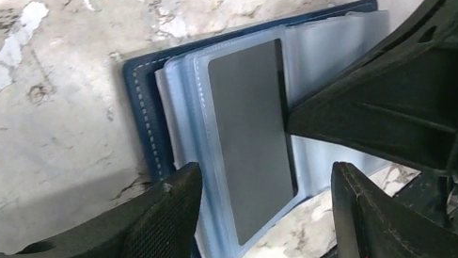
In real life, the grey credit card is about 3.3 in long.
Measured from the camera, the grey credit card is 7.1 in away.
